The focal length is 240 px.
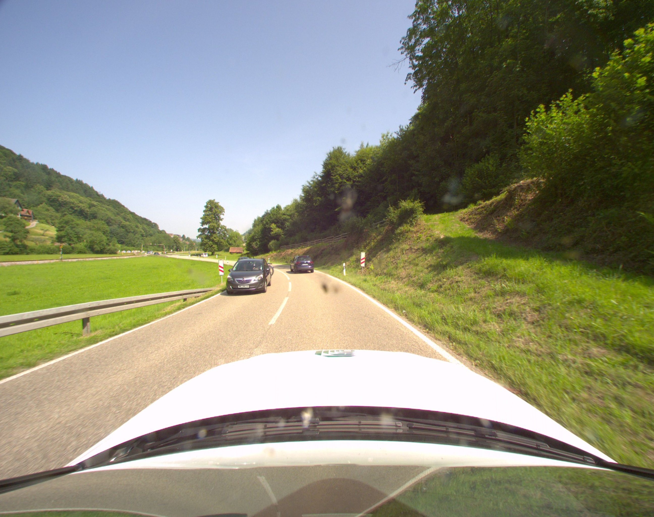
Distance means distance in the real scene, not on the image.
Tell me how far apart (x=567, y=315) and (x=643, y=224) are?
3848mm

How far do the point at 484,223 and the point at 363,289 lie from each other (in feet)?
23.8

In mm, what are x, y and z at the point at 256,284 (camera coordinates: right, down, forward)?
(-3477, 1263, 11279)

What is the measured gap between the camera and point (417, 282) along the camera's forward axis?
8.52 m

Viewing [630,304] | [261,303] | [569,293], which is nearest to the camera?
[630,304]

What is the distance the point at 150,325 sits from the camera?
19.9ft

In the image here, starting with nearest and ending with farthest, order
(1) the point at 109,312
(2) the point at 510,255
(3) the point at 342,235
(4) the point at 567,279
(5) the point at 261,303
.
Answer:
(4) the point at 567,279 < (1) the point at 109,312 < (2) the point at 510,255 < (5) the point at 261,303 < (3) the point at 342,235

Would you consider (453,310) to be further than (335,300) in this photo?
No

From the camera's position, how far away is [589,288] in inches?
166

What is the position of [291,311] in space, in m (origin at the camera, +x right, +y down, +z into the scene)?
(-1.16, 1.56, 7.06)

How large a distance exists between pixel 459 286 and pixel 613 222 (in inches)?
156

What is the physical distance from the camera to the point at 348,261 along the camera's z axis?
23870mm

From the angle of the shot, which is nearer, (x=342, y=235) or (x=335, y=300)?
(x=335, y=300)

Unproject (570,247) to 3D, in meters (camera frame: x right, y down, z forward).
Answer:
(6.62, -0.27, 6.79)

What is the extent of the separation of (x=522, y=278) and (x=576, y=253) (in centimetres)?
269

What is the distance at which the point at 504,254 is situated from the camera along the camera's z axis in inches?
268

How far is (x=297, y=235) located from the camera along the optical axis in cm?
6739

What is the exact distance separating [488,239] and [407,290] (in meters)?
4.64

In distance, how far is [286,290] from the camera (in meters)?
11.8

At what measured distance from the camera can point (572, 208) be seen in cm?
719

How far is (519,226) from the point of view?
375 inches

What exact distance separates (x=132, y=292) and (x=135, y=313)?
45.8 ft

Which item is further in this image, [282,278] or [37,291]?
[37,291]
